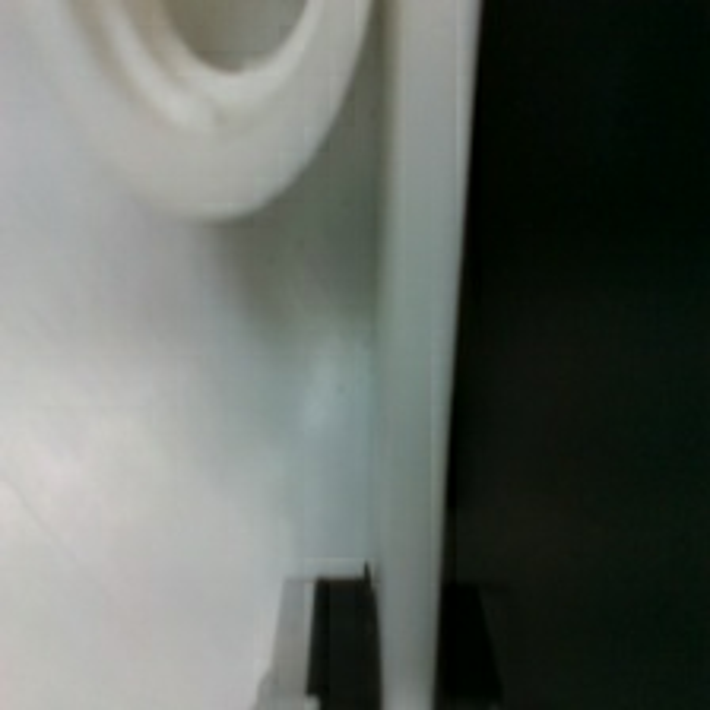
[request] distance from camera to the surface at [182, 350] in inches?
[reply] 3.3 in.
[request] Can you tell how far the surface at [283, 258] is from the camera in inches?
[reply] 3.2 in.
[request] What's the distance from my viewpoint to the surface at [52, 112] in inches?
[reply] 2.9 in.
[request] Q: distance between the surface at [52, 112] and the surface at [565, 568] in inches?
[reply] 3.5 in.
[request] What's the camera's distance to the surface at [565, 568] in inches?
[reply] 3.1 in.
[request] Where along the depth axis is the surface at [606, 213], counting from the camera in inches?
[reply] 2.6 in.
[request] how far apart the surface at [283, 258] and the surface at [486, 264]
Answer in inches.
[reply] 1.3 in.
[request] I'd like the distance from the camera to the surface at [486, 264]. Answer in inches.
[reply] 2.7 in.
